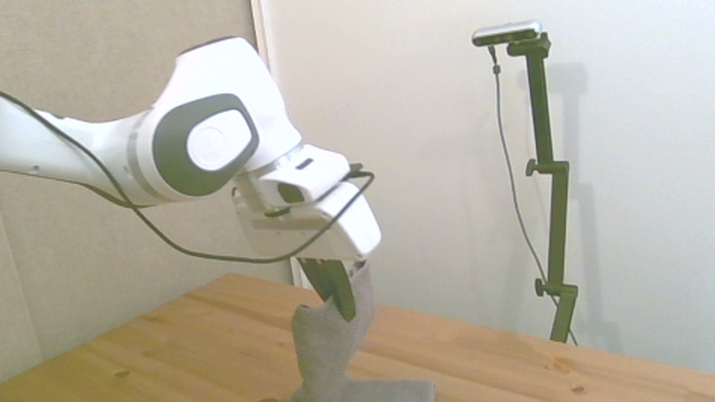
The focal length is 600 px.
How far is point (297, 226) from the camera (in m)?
0.65
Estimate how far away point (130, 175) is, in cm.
56.2
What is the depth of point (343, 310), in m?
0.70
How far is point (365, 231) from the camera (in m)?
0.60
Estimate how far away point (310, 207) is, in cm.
59.6
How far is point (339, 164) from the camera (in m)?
0.60
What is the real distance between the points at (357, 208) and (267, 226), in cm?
14.0
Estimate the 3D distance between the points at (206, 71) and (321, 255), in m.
0.23
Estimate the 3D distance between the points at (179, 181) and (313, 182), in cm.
12.7
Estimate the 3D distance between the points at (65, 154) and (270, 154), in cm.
19.5
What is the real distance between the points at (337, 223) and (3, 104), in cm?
31.8
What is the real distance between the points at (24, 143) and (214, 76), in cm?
18.1
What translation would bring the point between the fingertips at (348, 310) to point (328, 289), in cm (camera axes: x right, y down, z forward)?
-2.4, -2.8, -2.0
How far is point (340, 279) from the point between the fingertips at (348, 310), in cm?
5.1
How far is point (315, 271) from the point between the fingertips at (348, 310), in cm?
6.8
